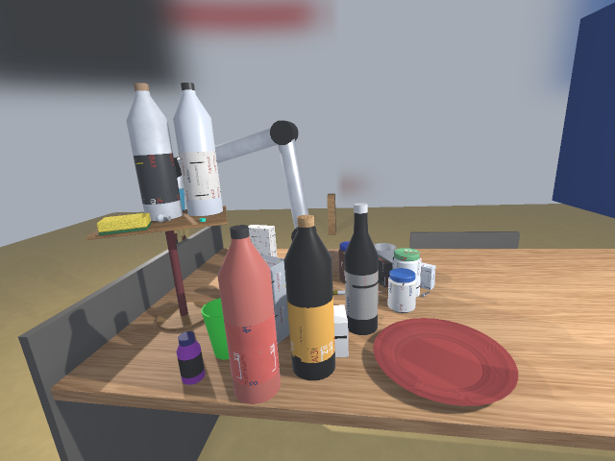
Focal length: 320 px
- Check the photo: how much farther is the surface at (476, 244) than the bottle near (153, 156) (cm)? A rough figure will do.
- ~154 cm.
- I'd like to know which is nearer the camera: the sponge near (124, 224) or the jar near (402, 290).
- The sponge.
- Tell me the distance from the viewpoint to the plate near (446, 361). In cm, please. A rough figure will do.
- ~63 cm.
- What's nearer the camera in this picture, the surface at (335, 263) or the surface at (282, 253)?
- The surface at (335, 263).
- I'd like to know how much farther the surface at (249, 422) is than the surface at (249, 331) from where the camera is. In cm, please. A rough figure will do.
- ~81 cm.
